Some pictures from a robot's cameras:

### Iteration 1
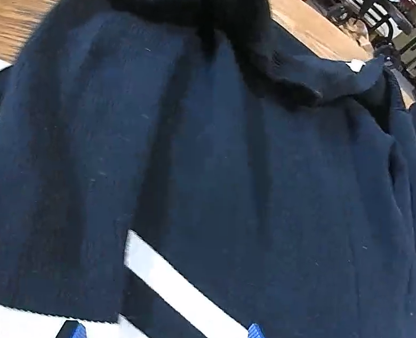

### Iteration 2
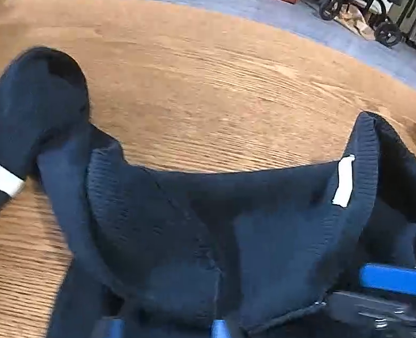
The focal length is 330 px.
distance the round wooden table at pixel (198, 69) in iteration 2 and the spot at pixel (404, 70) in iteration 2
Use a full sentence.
The round wooden table at pixel (198, 69) in iteration 2 and the spot at pixel (404, 70) in iteration 2 sit about 76.8 inches from each other.
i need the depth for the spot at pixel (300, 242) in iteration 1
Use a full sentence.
The spot at pixel (300, 242) in iteration 1 is at a depth of 10.2 inches.
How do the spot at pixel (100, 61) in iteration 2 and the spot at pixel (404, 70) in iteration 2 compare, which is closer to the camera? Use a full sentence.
The nearer to the camera, of the spot at pixel (100, 61) in iteration 2 and the spot at pixel (404, 70) in iteration 2, is the spot at pixel (100, 61) in iteration 2.
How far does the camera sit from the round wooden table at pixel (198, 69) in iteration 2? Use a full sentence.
The camera depth at the round wooden table at pixel (198, 69) in iteration 2 is 20.9 inches.
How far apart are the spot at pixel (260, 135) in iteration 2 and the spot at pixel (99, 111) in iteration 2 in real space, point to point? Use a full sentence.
The spot at pixel (99, 111) in iteration 2 lies at a distance from the spot at pixel (260, 135) in iteration 2 of about 8.8 inches.
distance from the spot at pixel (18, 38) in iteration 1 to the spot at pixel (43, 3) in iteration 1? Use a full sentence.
The actual distance between the spot at pixel (18, 38) in iteration 1 and the spot at pixel (43, 3) in iteration 1 is close to 3.0 inches.
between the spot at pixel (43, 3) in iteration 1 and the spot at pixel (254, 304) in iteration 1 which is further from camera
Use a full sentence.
Of the spot at pixel (43, 3) in iteration 1 and the spot at pixel (254, 304) in iteration 1, the one farther from the camera is the spot at pixel (43, 3) in iteration 1.
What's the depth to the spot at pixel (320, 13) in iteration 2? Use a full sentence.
The spot at pixel (320, 13) in iteration 2 has a depth from the camera of 72.7 inches.
